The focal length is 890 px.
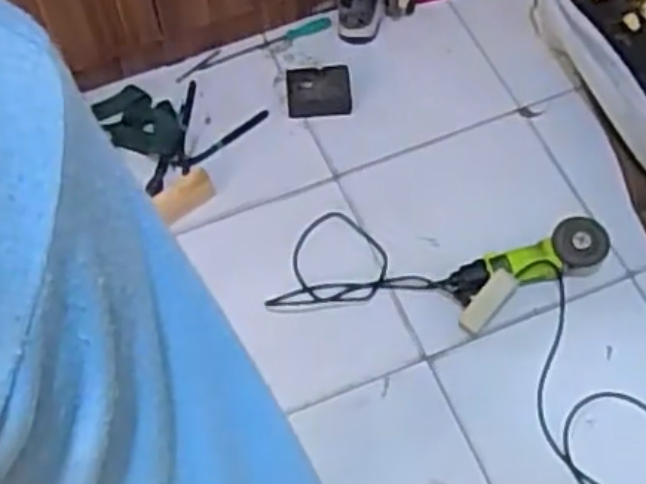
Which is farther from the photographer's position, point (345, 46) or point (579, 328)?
point (345, 46)

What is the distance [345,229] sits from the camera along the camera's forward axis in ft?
5.14

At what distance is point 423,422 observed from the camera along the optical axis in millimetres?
1431

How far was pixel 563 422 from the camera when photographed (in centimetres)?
142.8

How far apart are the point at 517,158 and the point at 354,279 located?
38.6cm

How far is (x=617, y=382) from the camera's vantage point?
1.46m

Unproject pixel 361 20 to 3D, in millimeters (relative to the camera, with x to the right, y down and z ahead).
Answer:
(74, -429, 1723)

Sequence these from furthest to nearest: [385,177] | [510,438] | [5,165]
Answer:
[385,177], [510,438], [5,165]

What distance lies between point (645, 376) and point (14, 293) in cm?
142.9

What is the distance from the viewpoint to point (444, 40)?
1.80 meters

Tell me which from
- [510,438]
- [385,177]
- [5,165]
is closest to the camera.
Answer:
[5,165]

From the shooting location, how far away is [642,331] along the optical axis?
150.4 cm

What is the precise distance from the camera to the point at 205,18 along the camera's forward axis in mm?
1651

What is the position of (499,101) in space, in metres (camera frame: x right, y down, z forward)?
(0.333, -0.265, 1.693)

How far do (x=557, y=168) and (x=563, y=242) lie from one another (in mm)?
185

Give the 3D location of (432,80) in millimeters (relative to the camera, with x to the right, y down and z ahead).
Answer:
(211, -310, 1722)

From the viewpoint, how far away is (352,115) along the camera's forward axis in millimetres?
1677

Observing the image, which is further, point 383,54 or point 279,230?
point 383,54

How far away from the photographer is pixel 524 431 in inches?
56.24

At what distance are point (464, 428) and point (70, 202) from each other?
51.07 inches

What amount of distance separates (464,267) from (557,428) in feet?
0.97

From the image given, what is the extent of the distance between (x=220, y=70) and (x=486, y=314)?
2.273ft

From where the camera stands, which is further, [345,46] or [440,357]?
[345,46]
